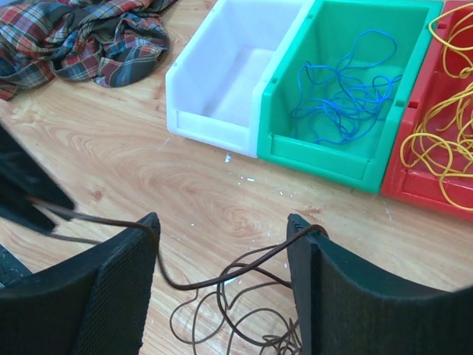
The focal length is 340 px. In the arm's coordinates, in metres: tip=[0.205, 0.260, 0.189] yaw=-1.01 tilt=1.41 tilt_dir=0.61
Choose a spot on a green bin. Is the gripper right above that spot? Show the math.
Green bin: at (323, 161)
Where the gripper would land: (289, 300)
Offset right in the image ≈ 0.047 m
Offset up in the image ≈ 0.112 m
Image right, in the arm's axes = (cos(yaw), sin(yaw)) = (cos(-1.01), sin(-1.01)) = (0.532, -0.847)
Image up, in the arm's axes = (-sin(yaw), cos(yaw)) = (0.847, 0.532)
Move = offset right × image right + offset up × image up = 0.047 × (0.532, -0.847) + 0.112 × (0.847, 0.532) = (0.120, 0.020) m
Target = tip + move = (0.205, 0.260) + (0.120, 0.020) = (0.325, 0.280) m
Distance to move = √(0.120² + 0.020²) = 0.122 m
Lined up (within 0.02 m)? 0.122 ≥ 0.02, so no
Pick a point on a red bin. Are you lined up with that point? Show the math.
Red bin: at (430, 191)
Where the gripper would land: (289, 300)
Offset right in the image ≈ 0.126 m
Offset up in the image ≈ 0.069 m
Image right, in the arm's axes = (cos(yaw), sin(yaw)) = (cos(-1.01), sin(-1.01)) = (0.532, -0.847)
Image up, in the arm's axes = (-sin(yaw), cos(yaw)) = (0.847, 0.532)
Move = offset right × image right + offset up × image up = 0.126 × (0.532, -0.847) + 0.069 × (0.847, 0.532) = (0.125, -0.070) m
Target = tip + move = (0.205, 0.260) + (0.125, -0.070) = (0.330, 0.190) m
Distance to move = √(0.125² + (-0.070)²) = 0.143 m
Lined up (within 0.02 m)? 0.143 ≥ 0.02, so no
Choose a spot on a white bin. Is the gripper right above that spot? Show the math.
White bin: at (210, 123)
Where the gripper would land: (289, 300)
Offset right in the image ≈ -0.063 m
Offset up in the image ≈ 0.178 m
Image right, in the arm's axes = (cos(yaw), sin(yaw)) = (cos(-1.01), sin(-1.01)) = (0.532, -0.847)
Image up, in the arm's axes = (-sin(yaw), cos(yaw)) = (0.847, 0.532)
Move = offset right × image right + offset up × image up = -0.063 × (0.532, -0.847) + 0.178 × (0.847, 0.532) = (0.117, 0.148) m
Target = tip + move = (0.205, 0.260) + (0.117, 0.148) = (0.322, 0.408) m
Distance to move = √(0.117² + 0.148²) = 0.189 m
Lined up (within 0.02 m)? 0.189 ≥ 0.02, so no
